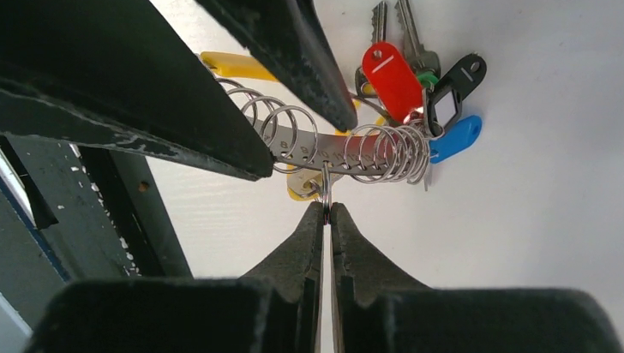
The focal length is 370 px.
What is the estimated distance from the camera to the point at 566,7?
18.8 centimetres

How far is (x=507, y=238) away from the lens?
0.923 ft

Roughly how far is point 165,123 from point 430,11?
0.171 metres

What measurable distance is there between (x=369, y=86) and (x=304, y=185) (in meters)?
0.095

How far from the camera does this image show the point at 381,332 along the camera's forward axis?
0.032m

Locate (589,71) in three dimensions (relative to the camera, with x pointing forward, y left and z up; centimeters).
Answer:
(20.6, -16.5, 6.2)

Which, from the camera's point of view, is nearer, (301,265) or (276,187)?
(301,265)

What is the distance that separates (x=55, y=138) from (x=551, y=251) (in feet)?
1.094

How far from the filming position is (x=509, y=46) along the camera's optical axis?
0.200m

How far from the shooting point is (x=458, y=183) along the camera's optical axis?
25.4cm

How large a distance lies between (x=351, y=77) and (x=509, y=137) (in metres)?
0.112

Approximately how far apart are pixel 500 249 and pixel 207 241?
23.1cm

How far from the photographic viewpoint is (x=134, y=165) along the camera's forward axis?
0.268 metres

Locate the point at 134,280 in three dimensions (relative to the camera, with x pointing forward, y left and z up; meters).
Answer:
(0.036, 0.017, -0.010)

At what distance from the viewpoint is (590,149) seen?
0.773 ft

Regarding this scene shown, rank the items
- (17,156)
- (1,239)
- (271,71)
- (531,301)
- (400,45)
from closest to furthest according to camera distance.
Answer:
(531,301) → (271,71) → (400,45) → (17,156) → (1,239)

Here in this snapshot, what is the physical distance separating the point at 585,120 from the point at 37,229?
15.26 inches

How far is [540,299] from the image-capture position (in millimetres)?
32

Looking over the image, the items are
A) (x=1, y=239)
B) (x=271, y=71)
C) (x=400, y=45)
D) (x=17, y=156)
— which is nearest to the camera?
(x=271, y=71)

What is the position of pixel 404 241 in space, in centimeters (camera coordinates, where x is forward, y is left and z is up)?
(28.4, -7.2, -5.0)

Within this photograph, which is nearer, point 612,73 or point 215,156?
point 215,156

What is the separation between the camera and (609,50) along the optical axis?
199mm

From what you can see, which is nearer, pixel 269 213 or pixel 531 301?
pixel 531 301
